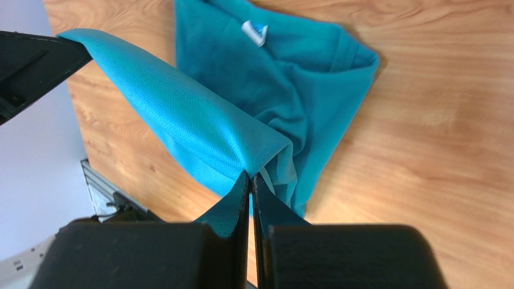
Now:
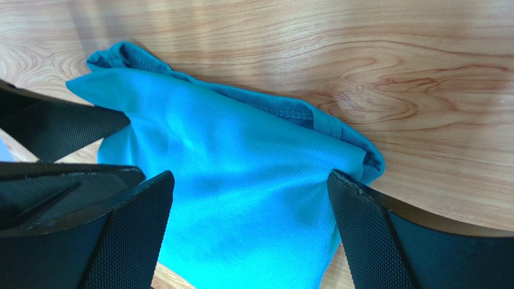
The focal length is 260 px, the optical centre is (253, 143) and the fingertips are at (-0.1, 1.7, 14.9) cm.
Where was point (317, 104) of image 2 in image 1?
[349, 13]
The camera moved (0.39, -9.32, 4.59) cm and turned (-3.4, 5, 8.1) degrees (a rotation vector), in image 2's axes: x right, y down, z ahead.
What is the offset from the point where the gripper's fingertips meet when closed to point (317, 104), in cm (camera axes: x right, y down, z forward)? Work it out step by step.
Same point in image 1: (349, 13)
Lens distortion: small
Corrected for the turn = (349, 13) rotated by (3.4, -5, -8.1) degrees = (306, -14)
Shift in y = -14 - 104 = -118 px
Pixels from centre = -14 - 143 = -157 px
Depth = (focal length · move down - pixels from centre · move ahead) / shift = (260 · (-9.32) - (-157) · 4.59) / (-118) = (-2423.2 - (-720.63)) / (-118) = -1702.57 / (-118) = 14.4 cm
Right of the camera = (x - centre x) · depth / focal length = (317 - 253) · 14.4 / 260 = 3.5 cm
Down from the camera = (y - centre y) · depth / focal length = (104 - 143) · 14.4 / 260 = -2.2 cm
Offset = (right, down, depth) - fingertips = (3.5, -2.2, 14.4) - (-0.1, 1.7, 14.9) = (3.6, -3.9, -0.5) cm
Is that point where the fingertips would close? no
